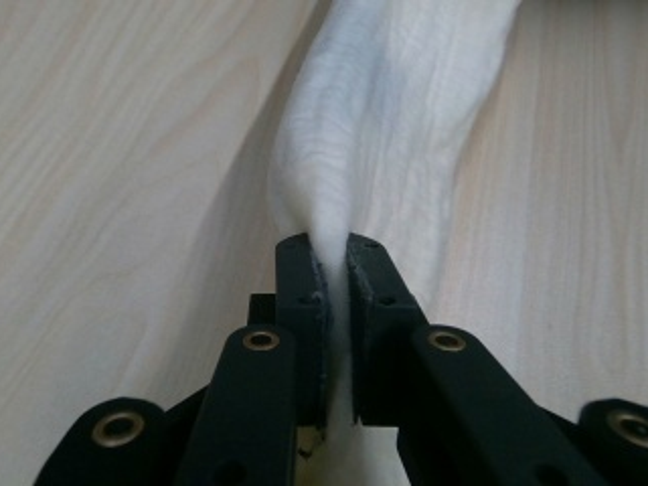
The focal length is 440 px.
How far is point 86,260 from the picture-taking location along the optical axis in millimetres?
147

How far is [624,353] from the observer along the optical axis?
0.17 metres

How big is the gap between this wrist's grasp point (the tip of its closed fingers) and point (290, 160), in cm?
3.0

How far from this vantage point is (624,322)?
171 millimetres

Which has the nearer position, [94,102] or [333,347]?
[333,347]

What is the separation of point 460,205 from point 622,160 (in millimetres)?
84

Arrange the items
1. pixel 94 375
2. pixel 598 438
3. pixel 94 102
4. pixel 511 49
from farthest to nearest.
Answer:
pixel 511 49, pixel 94 102, pixel 94 375, pixel 598 438

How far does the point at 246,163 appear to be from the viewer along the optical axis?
0.572 ft

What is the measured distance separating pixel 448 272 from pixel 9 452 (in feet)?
0.50

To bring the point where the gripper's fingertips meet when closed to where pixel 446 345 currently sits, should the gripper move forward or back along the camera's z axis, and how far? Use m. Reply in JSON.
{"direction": "back", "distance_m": 0.038}

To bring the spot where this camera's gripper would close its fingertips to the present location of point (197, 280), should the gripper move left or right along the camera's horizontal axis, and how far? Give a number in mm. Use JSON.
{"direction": "left", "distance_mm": 44}

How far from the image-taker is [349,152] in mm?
122

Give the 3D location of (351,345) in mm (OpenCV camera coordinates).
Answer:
(5, 21, 91)

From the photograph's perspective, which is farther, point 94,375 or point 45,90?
point 45,90

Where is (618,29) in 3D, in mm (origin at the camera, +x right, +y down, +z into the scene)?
(156, -114, 247)

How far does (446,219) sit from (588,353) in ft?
0.22

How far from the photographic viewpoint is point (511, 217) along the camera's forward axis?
0.18m

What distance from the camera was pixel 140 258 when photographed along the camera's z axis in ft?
0.49

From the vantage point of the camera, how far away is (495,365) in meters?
0.07

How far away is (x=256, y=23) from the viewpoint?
0.685 ft

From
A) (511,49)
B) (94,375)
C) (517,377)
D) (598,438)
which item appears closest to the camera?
(598,438)

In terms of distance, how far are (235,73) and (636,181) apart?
0.18 metres

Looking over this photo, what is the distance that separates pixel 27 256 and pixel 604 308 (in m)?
0.21

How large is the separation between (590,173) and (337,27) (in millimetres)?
128

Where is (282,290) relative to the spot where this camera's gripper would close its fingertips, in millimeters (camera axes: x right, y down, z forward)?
(-8, 1, -31)

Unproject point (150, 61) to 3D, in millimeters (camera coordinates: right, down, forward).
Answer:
(-77, -81, 189)

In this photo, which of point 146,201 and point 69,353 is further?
point 146,201
